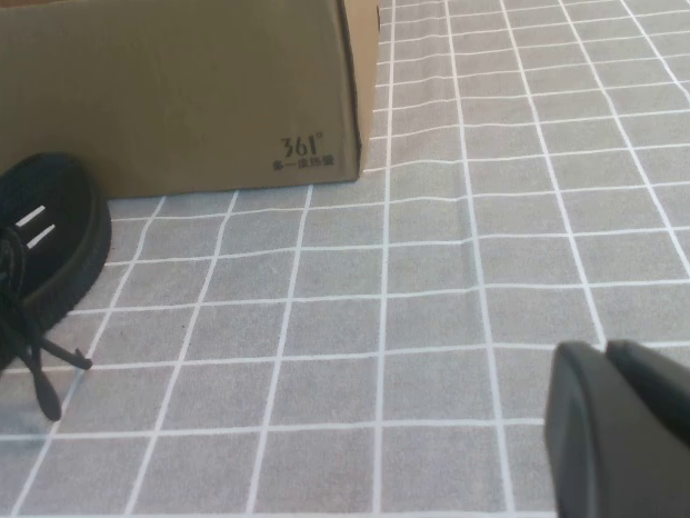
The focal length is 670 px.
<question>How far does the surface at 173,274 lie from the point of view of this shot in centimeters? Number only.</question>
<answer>36.7</answer>
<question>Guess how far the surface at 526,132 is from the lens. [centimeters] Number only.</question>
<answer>42.9</answer>
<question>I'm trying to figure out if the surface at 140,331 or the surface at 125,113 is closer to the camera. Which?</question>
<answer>surface at 140,331</answer>
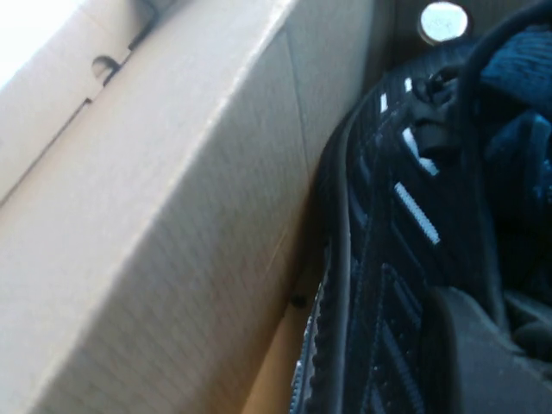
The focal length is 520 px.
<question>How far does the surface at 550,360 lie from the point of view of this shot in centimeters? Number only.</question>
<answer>8.1</answer>
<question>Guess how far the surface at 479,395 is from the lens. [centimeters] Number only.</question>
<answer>6.6</answer>
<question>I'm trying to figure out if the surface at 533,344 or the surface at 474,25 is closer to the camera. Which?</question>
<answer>surface at 533,344</answer>
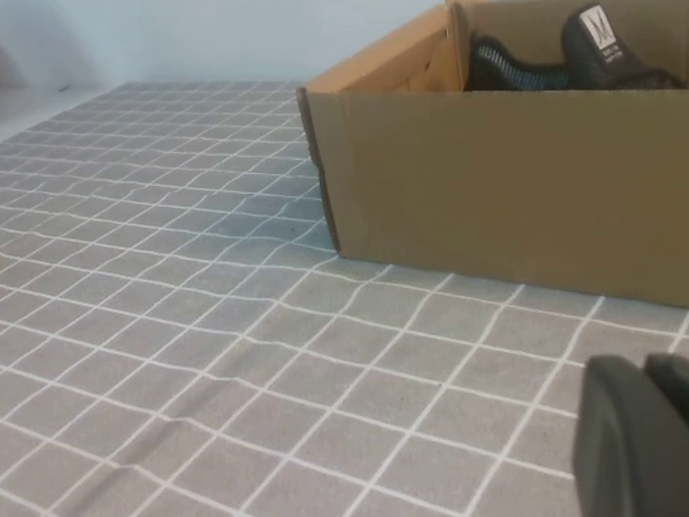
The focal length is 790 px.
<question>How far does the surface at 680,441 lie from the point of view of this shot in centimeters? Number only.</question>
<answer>7.6</answer>
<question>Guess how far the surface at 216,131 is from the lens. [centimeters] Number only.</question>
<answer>90.6</answer>
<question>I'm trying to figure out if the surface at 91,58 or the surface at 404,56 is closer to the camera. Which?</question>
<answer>surface at 404,56</answer>
